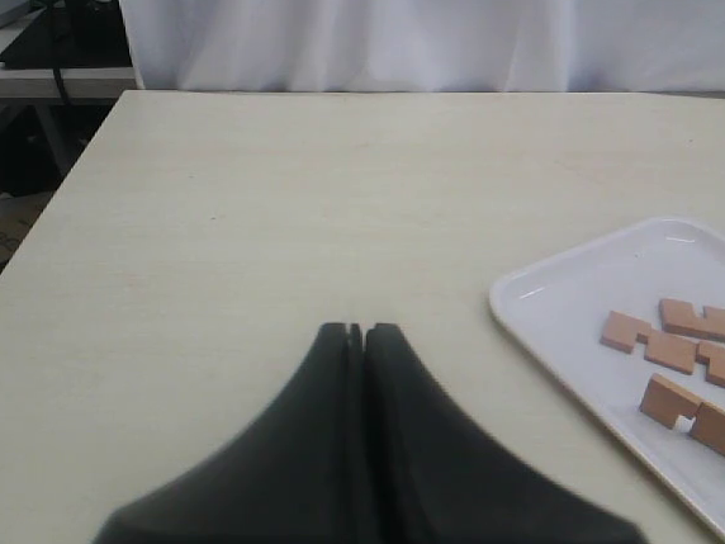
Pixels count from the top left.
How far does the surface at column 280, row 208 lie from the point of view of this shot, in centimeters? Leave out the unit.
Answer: 48
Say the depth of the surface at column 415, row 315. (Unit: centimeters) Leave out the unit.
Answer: 39
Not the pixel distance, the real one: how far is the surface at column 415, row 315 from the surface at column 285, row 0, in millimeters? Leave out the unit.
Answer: 371
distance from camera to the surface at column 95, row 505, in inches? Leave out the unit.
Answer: 11
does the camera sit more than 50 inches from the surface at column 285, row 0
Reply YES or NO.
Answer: NO.
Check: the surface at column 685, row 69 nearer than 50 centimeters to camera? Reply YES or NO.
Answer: NO.
